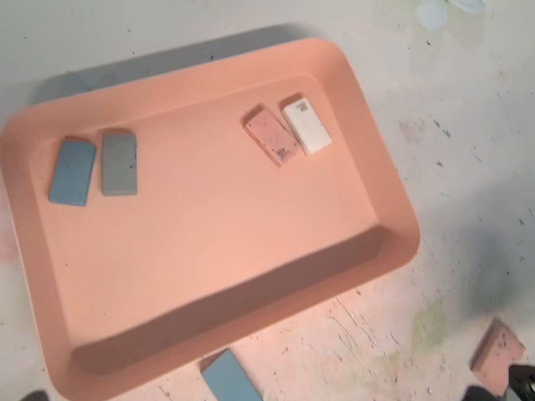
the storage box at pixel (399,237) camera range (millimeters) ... 331
